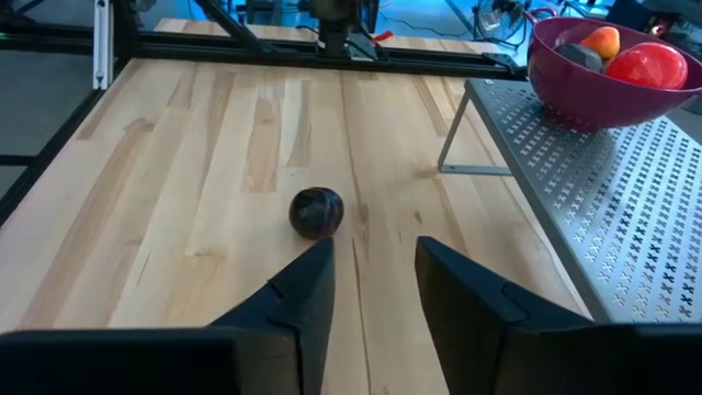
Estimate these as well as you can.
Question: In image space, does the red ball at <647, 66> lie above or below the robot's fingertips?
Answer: Above.

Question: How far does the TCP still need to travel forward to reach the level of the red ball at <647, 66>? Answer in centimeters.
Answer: 21.2 centimeters.

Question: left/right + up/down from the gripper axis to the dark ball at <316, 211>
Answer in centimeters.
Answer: Left by 4.3 centimeters, down by 8.5 centimeters.

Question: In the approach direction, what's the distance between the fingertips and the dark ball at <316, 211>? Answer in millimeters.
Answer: 239 millimeters.

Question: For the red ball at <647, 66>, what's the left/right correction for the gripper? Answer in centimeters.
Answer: Right by 23.4 centimeters.

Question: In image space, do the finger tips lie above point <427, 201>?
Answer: No.

